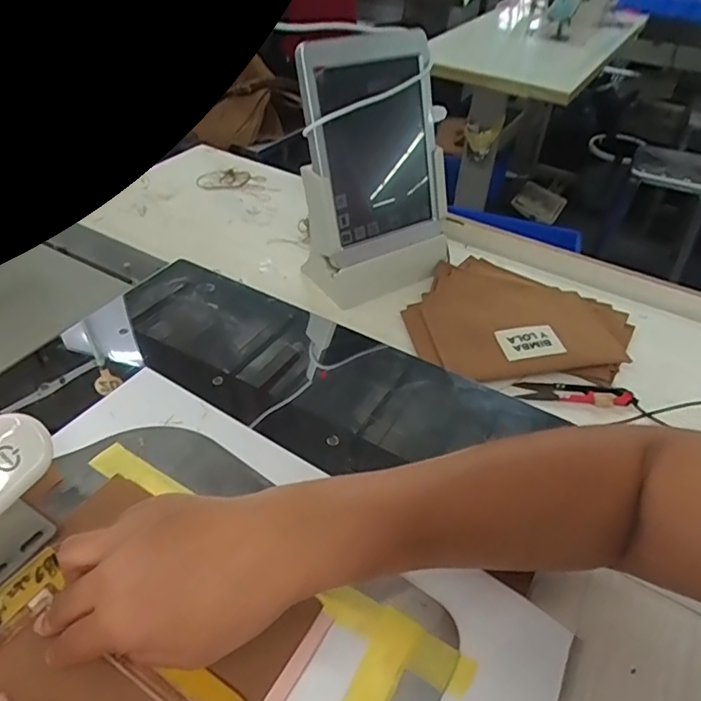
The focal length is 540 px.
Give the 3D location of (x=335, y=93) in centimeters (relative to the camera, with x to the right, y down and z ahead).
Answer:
(-1.4, -24.3, 50.8)

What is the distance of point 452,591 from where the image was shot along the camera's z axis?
343 millimetres

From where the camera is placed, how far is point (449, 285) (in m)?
0.604

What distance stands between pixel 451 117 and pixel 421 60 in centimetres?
202.6

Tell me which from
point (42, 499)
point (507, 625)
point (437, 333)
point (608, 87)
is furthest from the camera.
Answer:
point (608, 87)

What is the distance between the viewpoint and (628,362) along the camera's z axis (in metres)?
0.518

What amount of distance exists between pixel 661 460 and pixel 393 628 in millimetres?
183

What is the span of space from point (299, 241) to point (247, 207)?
0.123m

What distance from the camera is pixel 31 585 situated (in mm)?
331

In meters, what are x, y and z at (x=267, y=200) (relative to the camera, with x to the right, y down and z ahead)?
(-0.118, -0.212, 0.762)

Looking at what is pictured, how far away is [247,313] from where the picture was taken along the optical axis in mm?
540

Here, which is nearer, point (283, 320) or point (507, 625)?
point (507, 625)

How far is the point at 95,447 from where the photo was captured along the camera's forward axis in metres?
0.412

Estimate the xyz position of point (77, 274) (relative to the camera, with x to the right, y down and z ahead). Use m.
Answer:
(-0.300, -0.084, 0.590)

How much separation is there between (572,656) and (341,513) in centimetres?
18.9

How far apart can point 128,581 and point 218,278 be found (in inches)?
14.96

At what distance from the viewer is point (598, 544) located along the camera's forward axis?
1.013 ft

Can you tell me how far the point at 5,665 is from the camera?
0.303 m

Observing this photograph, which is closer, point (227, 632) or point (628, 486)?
point (227, 632)

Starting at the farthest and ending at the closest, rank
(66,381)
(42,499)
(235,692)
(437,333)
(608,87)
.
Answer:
(608,87) → (437,333) → (66,381) → (42,499) → (235,692)

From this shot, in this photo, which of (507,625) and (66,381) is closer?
(507,625)

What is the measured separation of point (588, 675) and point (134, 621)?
26.5 cm

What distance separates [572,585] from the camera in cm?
35.8
